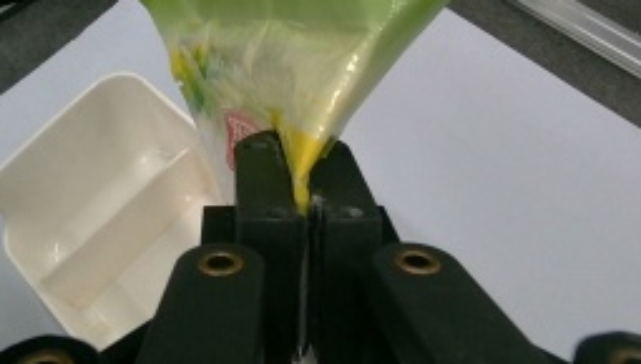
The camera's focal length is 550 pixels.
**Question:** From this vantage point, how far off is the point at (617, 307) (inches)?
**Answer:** 14.1 in

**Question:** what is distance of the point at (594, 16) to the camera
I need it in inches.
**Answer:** 49.5 in

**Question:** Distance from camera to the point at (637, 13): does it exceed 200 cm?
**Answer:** no

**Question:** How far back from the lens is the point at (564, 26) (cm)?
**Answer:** 125.3 cm

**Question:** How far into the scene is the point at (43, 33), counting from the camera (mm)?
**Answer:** 1321 mm

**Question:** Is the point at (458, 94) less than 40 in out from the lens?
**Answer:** yes

